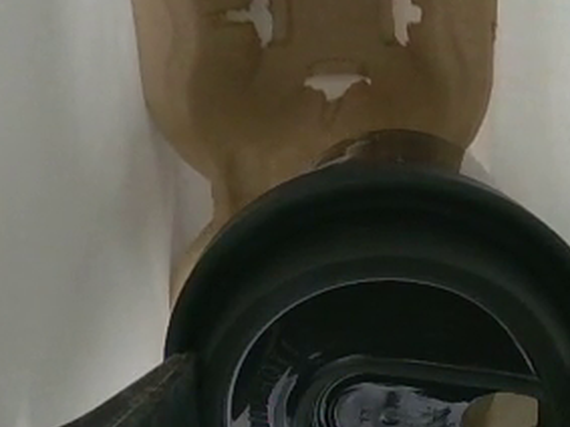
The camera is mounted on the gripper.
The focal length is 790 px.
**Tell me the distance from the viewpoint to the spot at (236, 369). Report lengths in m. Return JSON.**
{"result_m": 0.138}

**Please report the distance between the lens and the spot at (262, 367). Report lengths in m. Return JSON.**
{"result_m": 0.138}

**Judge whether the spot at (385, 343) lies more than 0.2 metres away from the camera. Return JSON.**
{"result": false}

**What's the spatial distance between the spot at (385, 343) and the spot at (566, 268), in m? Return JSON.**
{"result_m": 0.034}

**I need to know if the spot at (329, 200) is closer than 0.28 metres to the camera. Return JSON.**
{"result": true}

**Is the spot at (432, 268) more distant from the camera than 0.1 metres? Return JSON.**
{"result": true}

